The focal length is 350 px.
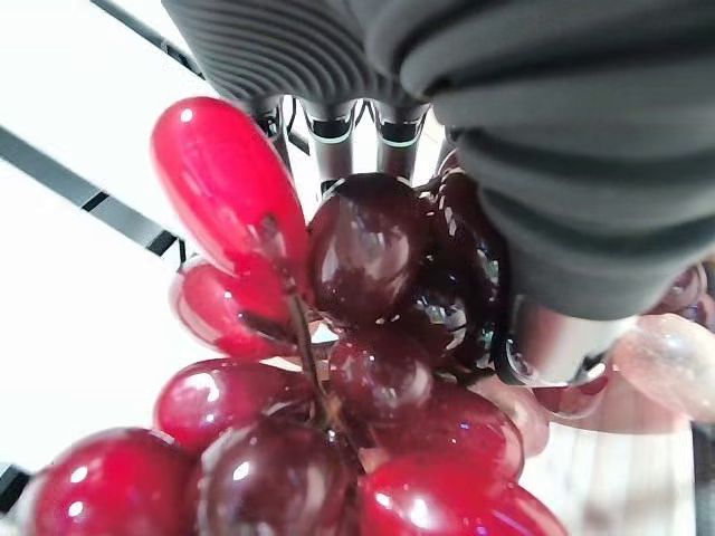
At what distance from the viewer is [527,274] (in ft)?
0.214

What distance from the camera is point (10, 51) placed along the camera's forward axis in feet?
0.382

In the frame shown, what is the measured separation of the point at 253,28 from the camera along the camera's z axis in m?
0.064

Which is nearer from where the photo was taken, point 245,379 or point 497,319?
point 497,319

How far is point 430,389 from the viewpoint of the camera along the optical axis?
8.7 cm

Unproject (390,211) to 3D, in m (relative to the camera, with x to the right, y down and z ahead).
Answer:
(0.006, -0.017, 0.079)

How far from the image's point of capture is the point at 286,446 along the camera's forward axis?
0.075 meters

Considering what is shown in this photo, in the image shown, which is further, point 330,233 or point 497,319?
point 330,233

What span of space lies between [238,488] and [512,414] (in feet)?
0.189

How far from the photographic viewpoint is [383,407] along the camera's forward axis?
87 mm

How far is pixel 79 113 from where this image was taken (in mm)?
122

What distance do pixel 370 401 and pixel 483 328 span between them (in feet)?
0.122

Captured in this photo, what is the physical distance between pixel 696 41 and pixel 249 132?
2.99 inches

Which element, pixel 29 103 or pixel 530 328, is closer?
pixel 530 328

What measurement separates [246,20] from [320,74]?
0.68 inches

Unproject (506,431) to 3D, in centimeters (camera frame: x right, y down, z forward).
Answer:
(2.6, 2.6, 6.4)

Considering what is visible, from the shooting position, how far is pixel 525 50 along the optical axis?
0.041 m
